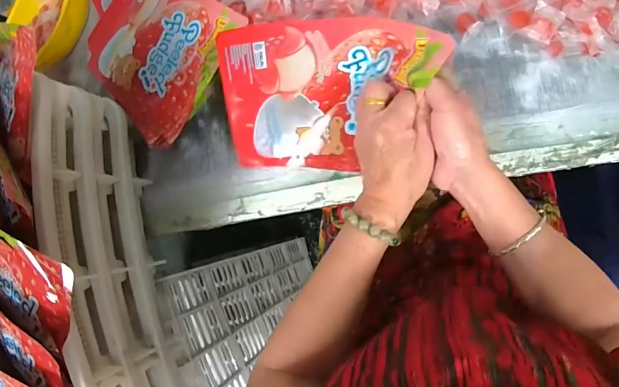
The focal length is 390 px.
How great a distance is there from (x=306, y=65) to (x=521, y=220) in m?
0.232

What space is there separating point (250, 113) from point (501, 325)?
0.297m

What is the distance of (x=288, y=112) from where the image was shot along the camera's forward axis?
1.265ft

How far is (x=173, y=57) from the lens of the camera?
0.411m

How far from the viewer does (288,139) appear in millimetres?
406

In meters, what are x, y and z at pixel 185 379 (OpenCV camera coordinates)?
(-0.184, 0.248, 0.478)

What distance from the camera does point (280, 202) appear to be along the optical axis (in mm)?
425

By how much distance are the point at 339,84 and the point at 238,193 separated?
16.7cm

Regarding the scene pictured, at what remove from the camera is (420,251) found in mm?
460

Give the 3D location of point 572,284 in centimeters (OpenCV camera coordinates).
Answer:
(19.6, 6.9, 24.0)

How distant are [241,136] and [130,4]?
26.2 cm

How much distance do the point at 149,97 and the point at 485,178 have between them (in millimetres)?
368

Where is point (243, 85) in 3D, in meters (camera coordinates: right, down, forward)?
(-0.066, -0.102, 0.361)

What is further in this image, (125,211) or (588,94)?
(125,211)

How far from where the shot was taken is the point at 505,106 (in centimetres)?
35.2

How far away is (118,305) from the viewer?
374mm

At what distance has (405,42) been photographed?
0.314m

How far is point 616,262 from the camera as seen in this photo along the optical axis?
1.701ft

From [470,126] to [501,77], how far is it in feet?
0.419
